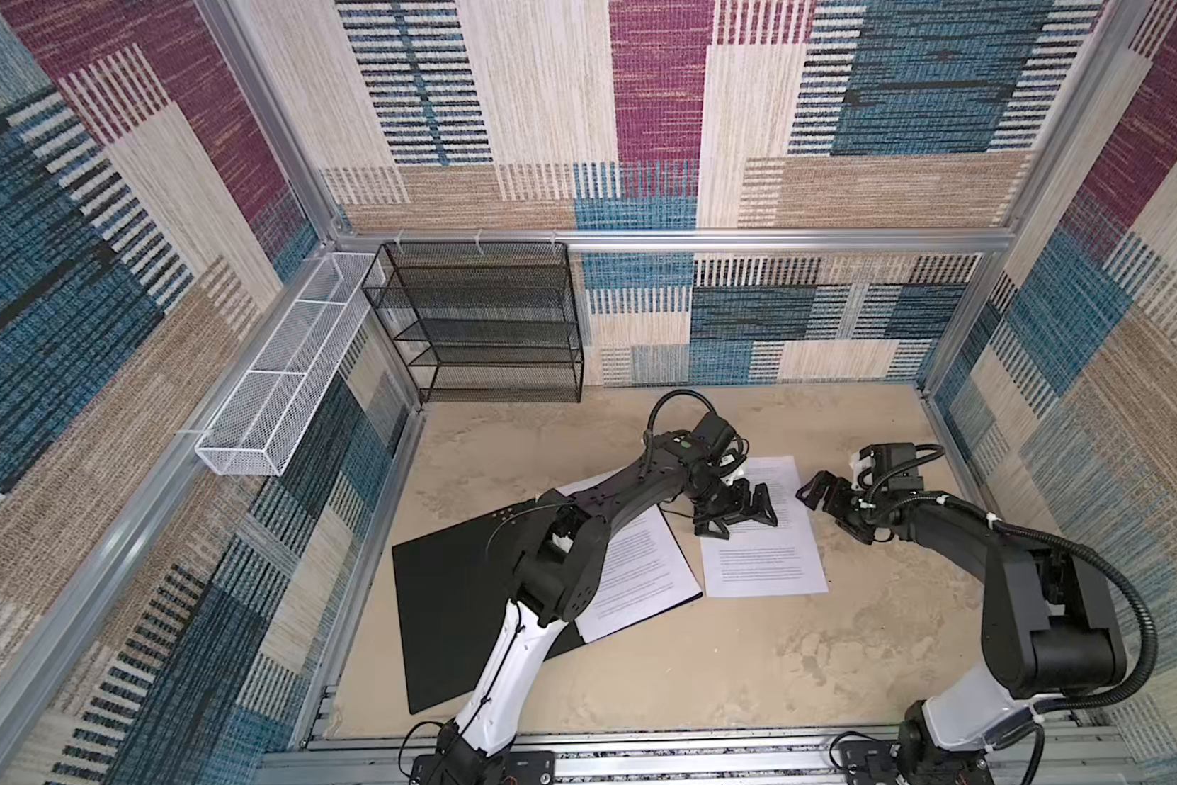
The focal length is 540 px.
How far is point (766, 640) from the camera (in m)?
0.878
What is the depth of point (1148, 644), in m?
0.419
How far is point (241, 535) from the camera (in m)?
0.746
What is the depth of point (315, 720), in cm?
82.8
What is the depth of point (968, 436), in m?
1.139
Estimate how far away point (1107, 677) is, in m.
0.468
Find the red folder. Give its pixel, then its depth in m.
(447, 574), 0.731 m
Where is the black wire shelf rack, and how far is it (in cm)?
(471, 322), 112.3 cm
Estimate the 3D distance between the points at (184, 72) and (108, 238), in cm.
26.0
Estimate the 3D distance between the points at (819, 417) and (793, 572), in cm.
38.7
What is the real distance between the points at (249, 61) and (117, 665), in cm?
77.5
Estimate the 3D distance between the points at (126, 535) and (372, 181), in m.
0.628
